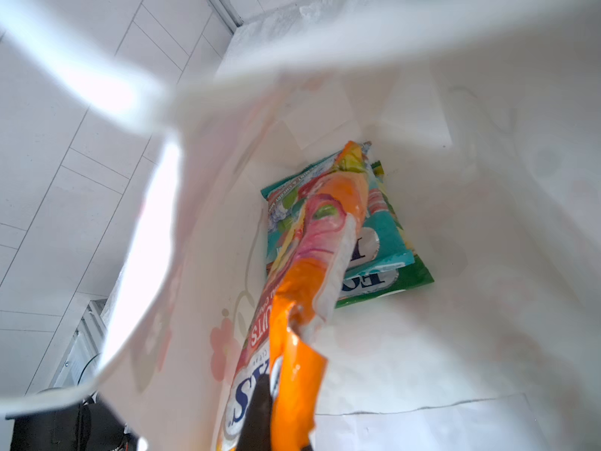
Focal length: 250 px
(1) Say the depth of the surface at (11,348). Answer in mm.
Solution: Around 452 millimeters.
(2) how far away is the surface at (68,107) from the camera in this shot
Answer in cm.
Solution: About 46 centimeters.
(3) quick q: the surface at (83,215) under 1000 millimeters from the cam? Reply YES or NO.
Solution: YES
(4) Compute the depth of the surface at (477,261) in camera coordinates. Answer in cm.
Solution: Around 24 centimeters.
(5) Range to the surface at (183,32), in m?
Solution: Roughly 0.58 meters.
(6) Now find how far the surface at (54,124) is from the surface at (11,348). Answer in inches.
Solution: Roughly 18 inches in a straight line.
